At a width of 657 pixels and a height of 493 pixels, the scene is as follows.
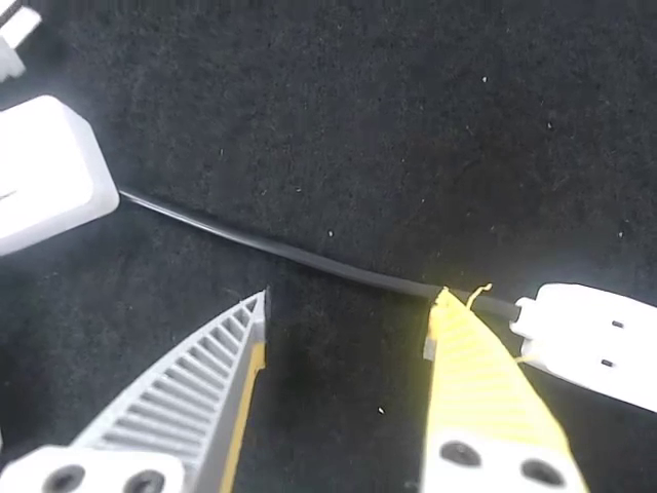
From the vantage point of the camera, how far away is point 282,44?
159mm

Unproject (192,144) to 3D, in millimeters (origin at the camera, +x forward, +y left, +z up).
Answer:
(149, 40, 31)

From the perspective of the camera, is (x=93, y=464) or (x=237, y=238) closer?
(x=93, y=464)

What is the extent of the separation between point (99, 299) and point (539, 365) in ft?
0.441

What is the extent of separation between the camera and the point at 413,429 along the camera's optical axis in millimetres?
148

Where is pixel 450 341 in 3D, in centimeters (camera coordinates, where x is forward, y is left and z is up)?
(10.3, -2.9, -2.2)

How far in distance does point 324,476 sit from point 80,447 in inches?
3.50

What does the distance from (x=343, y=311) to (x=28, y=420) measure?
9.6cm

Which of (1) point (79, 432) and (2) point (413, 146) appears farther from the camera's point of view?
(2) point (413, 146)

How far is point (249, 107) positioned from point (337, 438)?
109 millimetres

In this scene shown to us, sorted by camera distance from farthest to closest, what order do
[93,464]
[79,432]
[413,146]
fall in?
[413,146]
[79,432]
[93,464]

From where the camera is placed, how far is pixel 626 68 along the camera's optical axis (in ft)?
0.585

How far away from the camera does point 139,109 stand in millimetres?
149

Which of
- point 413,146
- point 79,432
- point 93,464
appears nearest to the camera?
point 93,464

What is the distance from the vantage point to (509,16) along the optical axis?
0.570 feet

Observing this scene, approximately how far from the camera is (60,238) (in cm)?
13.9

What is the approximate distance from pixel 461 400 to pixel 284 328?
0.068m

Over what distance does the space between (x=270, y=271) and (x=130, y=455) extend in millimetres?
81

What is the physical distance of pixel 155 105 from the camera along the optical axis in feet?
0.491

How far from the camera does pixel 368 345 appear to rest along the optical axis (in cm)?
14.9

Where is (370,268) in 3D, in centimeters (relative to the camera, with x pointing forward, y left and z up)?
(15.2, -1.7, -0.9)

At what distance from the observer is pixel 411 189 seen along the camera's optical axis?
0.519ft

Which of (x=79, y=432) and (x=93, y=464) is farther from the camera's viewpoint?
(x=79, y=432)
